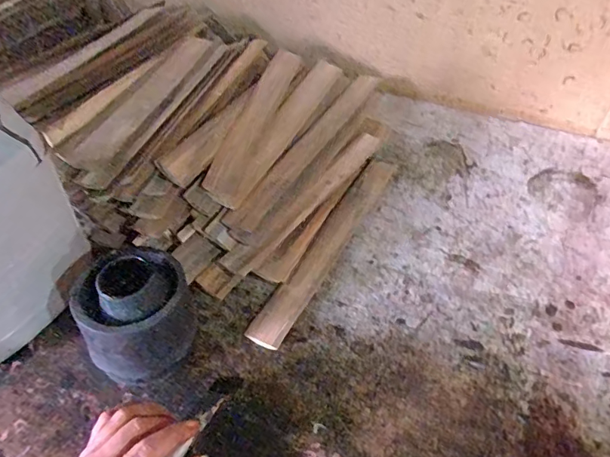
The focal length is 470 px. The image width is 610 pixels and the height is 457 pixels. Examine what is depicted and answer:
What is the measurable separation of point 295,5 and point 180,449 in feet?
2.442

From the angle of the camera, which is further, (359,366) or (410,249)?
(410,249)

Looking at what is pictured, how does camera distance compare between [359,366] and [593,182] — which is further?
[593,182]

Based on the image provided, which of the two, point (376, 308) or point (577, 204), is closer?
point (376, 308)

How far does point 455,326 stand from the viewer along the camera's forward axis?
537 millimetres

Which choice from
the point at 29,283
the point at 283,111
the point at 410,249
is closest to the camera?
the point at 29,283

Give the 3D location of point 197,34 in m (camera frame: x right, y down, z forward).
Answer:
(-0.169, -0.305, 0.729)

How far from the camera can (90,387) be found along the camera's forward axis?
0.464 m

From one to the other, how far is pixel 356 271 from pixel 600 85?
483 mm

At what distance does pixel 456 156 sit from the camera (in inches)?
28.83

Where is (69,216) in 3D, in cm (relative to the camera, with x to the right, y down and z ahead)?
(-24.7, -1.3, 48.3)

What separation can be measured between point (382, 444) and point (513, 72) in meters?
0.599

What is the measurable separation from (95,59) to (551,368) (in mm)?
670

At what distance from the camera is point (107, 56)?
2.061 feet

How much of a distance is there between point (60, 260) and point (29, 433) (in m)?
0.168

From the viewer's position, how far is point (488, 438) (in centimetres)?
45.2

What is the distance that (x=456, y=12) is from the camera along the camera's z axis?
0.722 m

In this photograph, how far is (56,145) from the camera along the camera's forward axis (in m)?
0.529

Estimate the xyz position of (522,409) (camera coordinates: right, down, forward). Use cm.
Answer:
(22.0, 18.3, 47.4)

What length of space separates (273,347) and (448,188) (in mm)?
358

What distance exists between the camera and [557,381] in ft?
1.627

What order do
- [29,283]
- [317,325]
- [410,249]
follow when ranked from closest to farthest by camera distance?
[29,283] < [317,325] < [410,249]

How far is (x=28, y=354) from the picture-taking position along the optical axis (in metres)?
0.490
